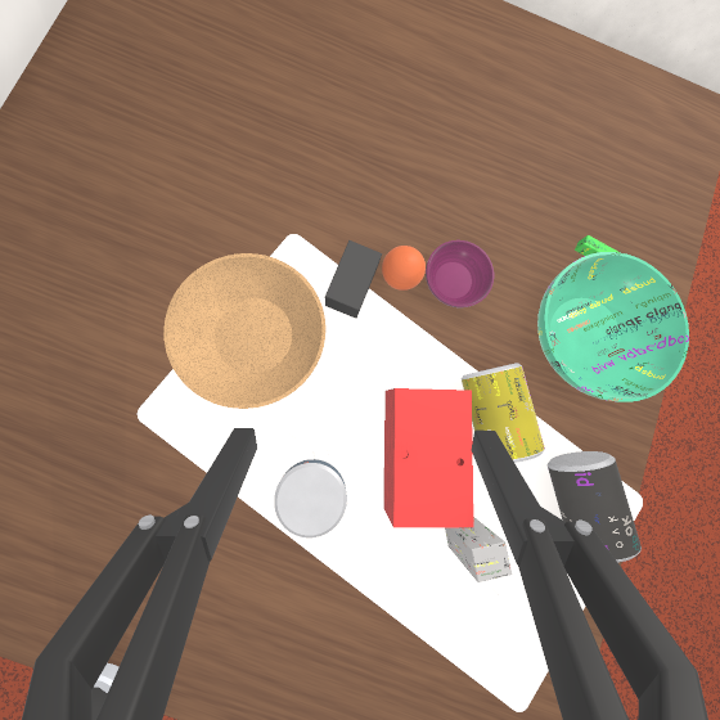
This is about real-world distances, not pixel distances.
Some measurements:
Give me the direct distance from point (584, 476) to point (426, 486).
188 millimetres
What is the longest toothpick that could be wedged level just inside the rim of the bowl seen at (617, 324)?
182 millimetres
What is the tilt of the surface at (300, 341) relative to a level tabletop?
39°
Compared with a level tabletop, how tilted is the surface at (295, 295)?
43°
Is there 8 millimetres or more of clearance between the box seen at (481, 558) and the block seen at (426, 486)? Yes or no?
Yes
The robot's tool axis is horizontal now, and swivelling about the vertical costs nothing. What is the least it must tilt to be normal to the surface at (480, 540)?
1°
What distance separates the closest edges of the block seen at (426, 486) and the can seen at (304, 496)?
49 millimetres
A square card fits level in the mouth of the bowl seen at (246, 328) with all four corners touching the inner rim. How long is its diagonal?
178 millimetres
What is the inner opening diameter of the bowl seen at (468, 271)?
88 millimetres
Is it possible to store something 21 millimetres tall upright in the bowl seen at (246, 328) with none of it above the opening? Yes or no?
Yes
